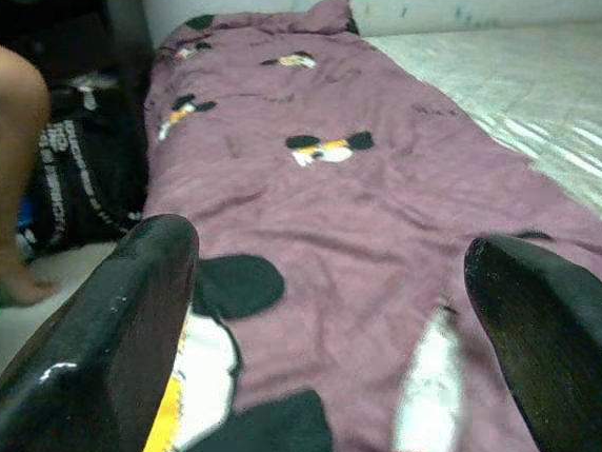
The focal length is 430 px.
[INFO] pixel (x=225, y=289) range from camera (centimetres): 38
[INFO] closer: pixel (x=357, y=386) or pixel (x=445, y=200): pixel (x=357, y=386)
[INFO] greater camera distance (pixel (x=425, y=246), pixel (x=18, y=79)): pixel (x=18, y=79)
